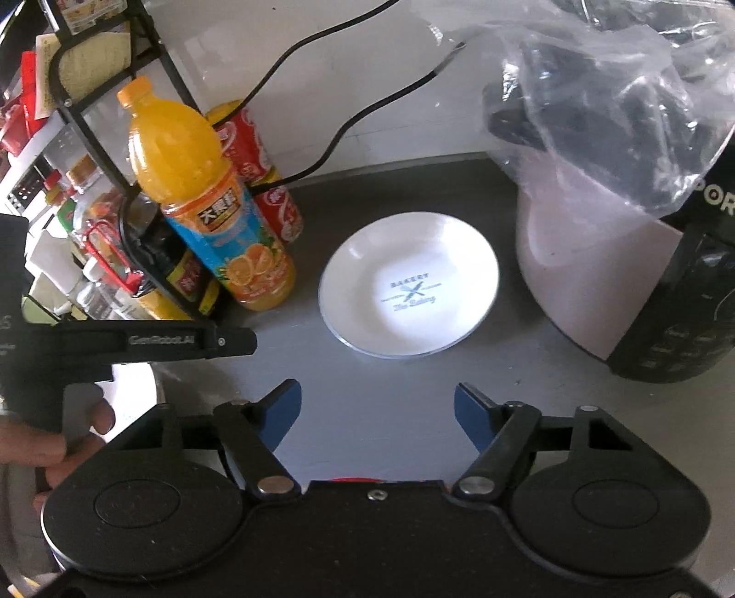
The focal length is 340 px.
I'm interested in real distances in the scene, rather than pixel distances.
distance the spot at pixel <464, 126> to the spot at pixel <292, 120>: 0.209 m
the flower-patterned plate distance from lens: not found
pixel of the small bakery dish: <408, 285>
